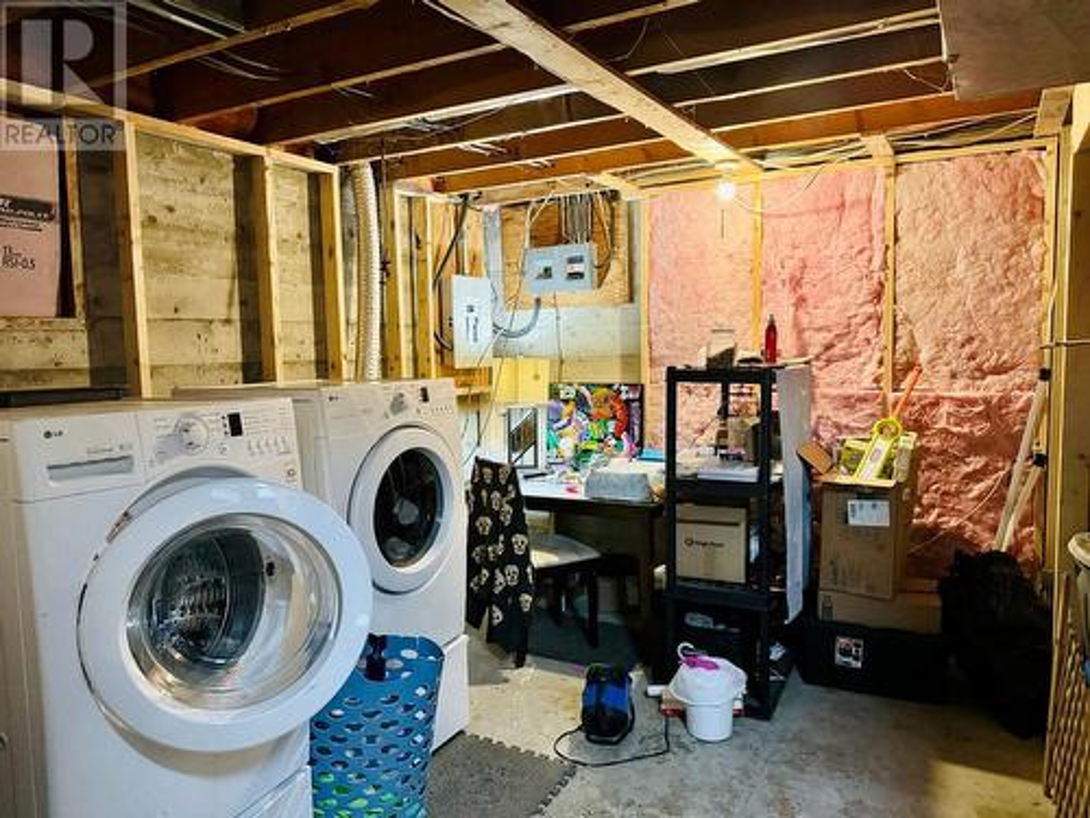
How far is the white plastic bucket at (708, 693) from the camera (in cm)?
267.2
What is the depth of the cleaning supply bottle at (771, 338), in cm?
323.0
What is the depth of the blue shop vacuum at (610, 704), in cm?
268.6
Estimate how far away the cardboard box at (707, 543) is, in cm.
291.4
